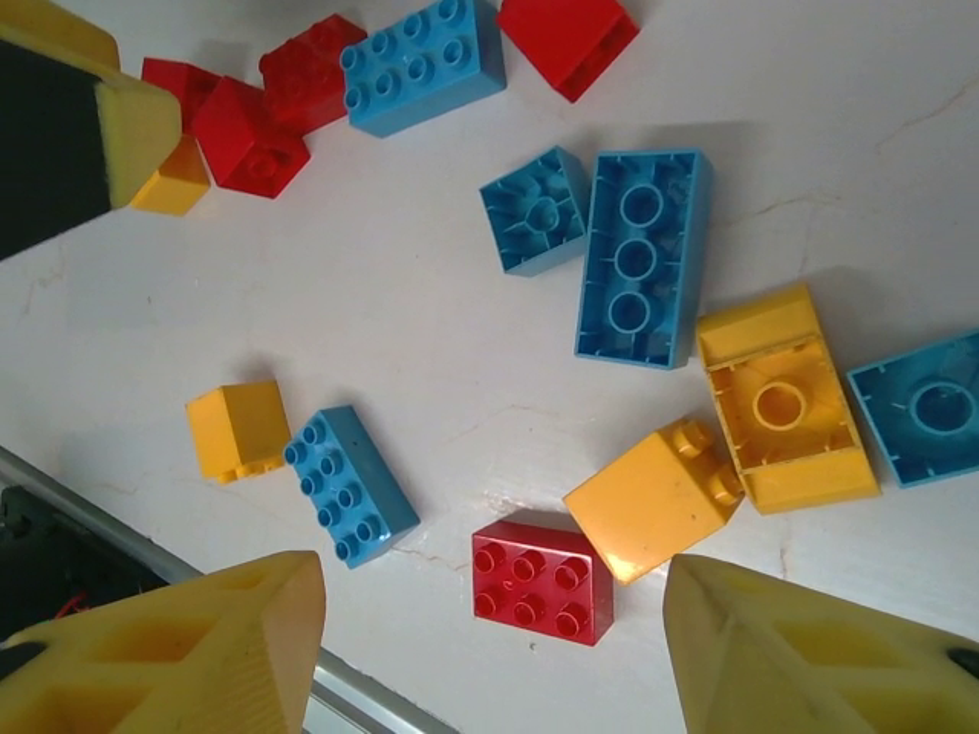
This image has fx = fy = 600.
Q: Is the blue brick @ (361, 505) too wide for fingers limited to a 2 cm opening? True or false?
A: True
Q: From the camera's point of view, does the blue lego @ (920, 396) need to move closer or farther to get to the blue brick @ (361, 505)?
A: Farther
Q: If the blue lego @ (920, 396) were picked up and set down at the blue brick @ (361, 505), which way would it have moved across the image: left or right?
A: Left
Q: quick one: does the blue brick @ (361, 505) move right or left to get to the yellow brick @ (658, 500)?
A: Right
Q: Would a robot that picked up the yellow brick @ (658, 500) and carried it to the blue brick @ (361, 505) need to move it farther from the camera or closer to the camera?
A: Farther
